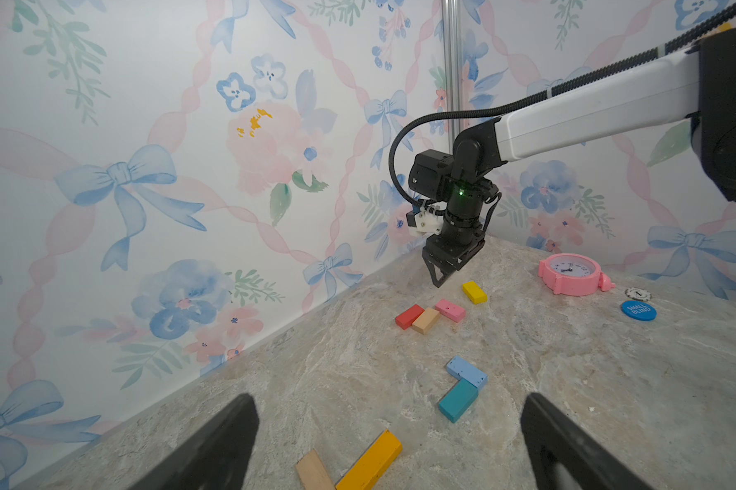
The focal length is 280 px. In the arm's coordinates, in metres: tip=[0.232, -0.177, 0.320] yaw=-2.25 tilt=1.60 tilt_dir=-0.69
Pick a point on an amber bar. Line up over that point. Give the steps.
Amber bar: pixel (372, 462)
Going straight down, the gripper lands: below the picture
Offset right in the picture ≈ -0.072 m
Offset up in the picture ≈ 0.148 m
Picture right, in the arm's axes = (cos(yaw), sin(yaw)) = (cos(-2.25), sin(-2.25)) = (-0.628, -0.778)
Picture up, in the arm's axes = (-sin(yaw), cos(yaw)) = (0.778, -0.628)
Move = offset right × picture right + offset up × picture up = -0.072 × (-0.628, -0.778) + 0.148 × (0.778, -0.628) = (0.160, -0.037) m
Target = tip + move = (0.232, -0.177) + (0.160, -0.037) = (0.392, -0.214) m
Length of the move = √(0.160² + (-0.037)²) = 0.164 m
Lined up before moving (within 0.02 m)? 0.164 ≥ 0.02, so no
